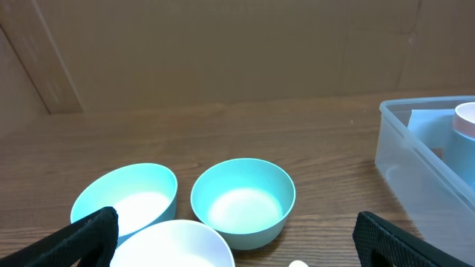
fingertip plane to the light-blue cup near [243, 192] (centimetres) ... 19.2
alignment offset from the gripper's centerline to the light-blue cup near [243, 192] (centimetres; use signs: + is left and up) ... -0.6, -14.6
